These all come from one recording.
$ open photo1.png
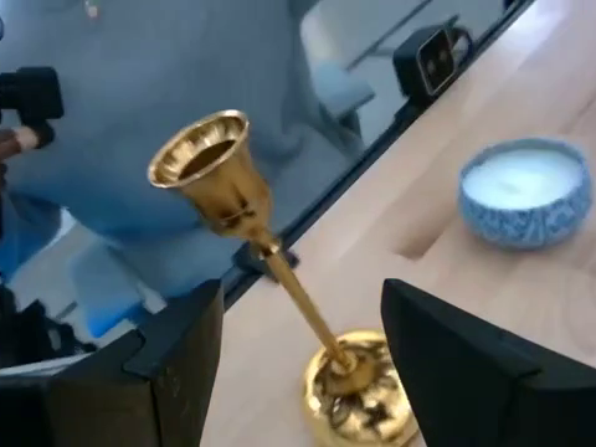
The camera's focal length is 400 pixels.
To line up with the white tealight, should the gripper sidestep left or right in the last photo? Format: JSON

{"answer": "right"}

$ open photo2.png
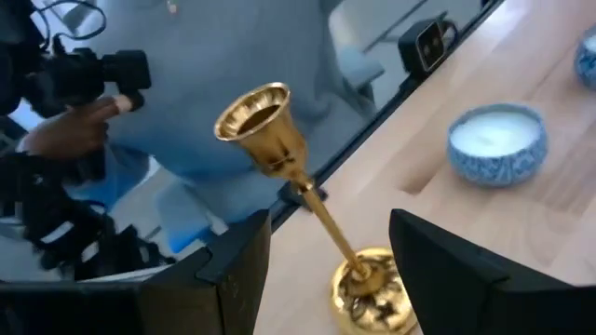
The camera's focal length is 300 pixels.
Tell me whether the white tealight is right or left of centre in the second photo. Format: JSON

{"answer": "right"}

